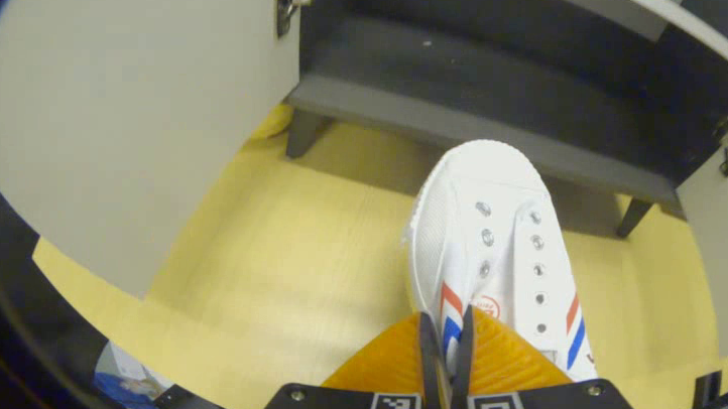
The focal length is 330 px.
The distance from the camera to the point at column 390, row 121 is 22.5 cm.
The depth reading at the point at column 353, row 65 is 25.5 cm.
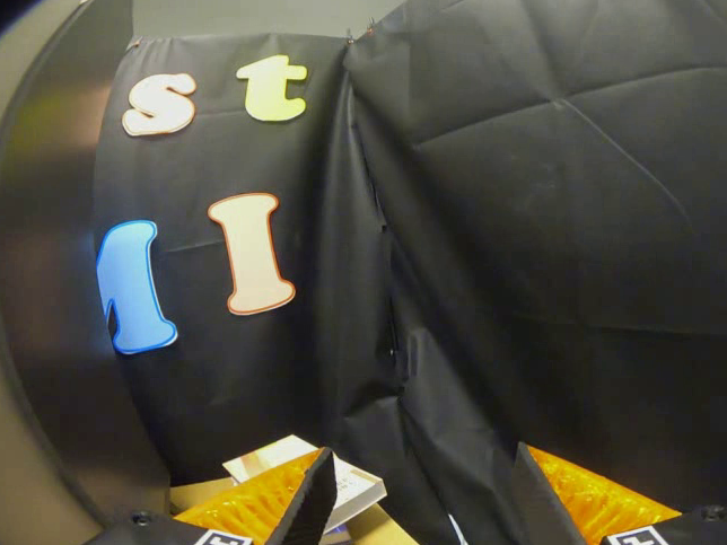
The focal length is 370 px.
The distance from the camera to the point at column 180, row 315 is 70.2 cm.
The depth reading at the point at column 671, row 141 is 29.2 cm.
